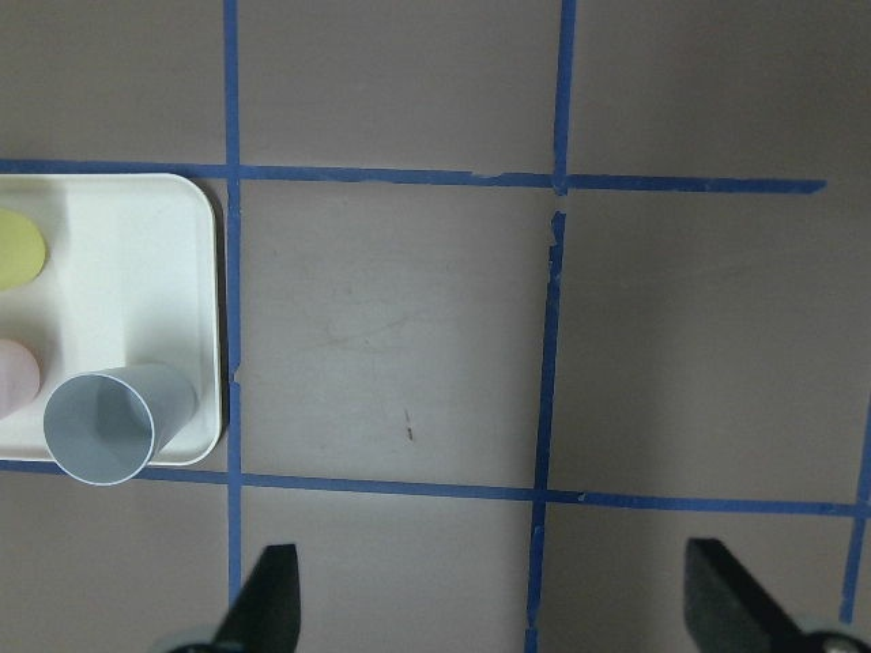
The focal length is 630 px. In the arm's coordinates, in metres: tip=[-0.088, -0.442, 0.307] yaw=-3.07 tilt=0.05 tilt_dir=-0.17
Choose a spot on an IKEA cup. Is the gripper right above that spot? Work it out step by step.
IKEA cup: at (110, 421)
Where the gripper would land: (480, 362)
Offset right in the picture ≈ -0.275 m
Offset up in the picture ≈ -0.036 m
Picture right, in the arm's axes = (cos(yaw), sin(yaw)) = (cos(-3.07), sin(-3.07)) = (-0.997, -0.072)
Picture up, in the arm's axes = (-sin(yaw), cos(yaw)) = (0.072, -0.997)
Move = offset right · picture right + offset up · picture up = -0.275 · (-0.997, -0.072) + (-0.036) · (0.072, -0.997) = (0.272, 0.056) m
Target = tip + move = (-0.088, -0.442) + (0.272, 0.056) = (0.184, -0.386) m
Distance to move = √(0.272² + 0.056²) = 0.278 m
Lined up (within 0.02 m)? 0.278 ≥ 0.02, so no
